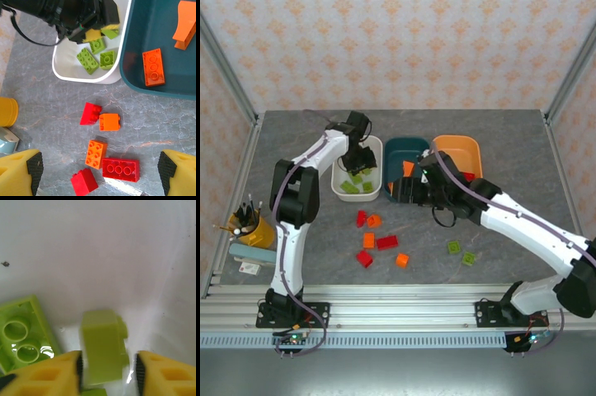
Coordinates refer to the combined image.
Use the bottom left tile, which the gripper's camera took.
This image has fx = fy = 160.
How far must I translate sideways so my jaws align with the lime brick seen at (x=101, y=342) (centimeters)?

0.4 cm to the left

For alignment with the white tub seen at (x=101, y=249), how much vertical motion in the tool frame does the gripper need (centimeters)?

5.7 cm up

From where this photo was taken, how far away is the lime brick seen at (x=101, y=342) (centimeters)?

8.0 cm

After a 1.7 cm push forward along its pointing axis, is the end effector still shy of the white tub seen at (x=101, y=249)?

yes

